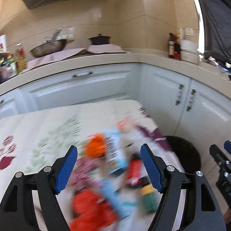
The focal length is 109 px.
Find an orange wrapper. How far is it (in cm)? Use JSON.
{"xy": [95, 148], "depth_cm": 20.6}
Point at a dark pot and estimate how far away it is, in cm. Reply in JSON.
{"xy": [99, 40], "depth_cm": 70.6}
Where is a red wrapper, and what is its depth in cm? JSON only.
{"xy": [89, 208], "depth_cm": 10.8}
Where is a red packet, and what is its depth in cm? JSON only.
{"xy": [134, 171], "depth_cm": 17.1}
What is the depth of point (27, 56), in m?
0.612
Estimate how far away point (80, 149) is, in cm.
24.4
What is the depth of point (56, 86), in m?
0.558
